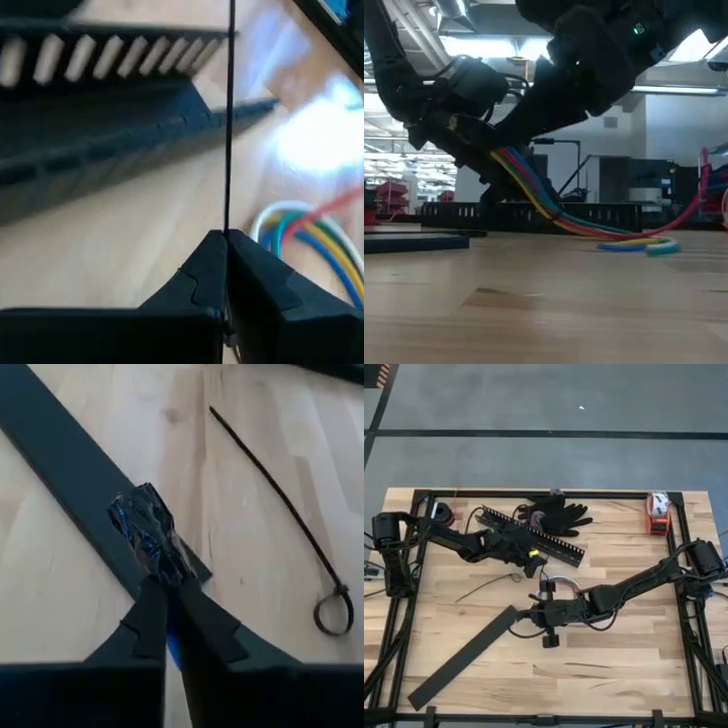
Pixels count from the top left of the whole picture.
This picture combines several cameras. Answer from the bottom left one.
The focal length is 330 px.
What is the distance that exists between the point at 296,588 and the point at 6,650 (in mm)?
191

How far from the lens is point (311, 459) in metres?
0.323

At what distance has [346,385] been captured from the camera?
1.379ft

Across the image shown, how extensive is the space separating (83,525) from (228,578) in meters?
0.103

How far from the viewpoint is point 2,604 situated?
0.170 metres

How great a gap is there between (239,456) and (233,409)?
0.210 feet

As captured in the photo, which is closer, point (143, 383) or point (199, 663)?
point (199, 663)

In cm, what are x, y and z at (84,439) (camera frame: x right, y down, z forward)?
(-7.5, -8.2, 24.4)

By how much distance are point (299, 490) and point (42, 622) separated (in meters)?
0.233

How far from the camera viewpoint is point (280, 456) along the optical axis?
312 mm

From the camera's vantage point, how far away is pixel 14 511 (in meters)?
0.200

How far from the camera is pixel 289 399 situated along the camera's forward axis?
1.201ft

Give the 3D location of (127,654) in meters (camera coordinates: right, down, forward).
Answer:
(-0.010, 0.021, 0.061)

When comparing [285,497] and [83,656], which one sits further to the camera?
[285,497]

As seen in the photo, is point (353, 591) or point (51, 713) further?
point (353, 591)

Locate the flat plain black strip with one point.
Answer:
(54,465)

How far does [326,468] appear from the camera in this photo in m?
0.323

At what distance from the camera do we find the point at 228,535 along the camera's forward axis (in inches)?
9.70
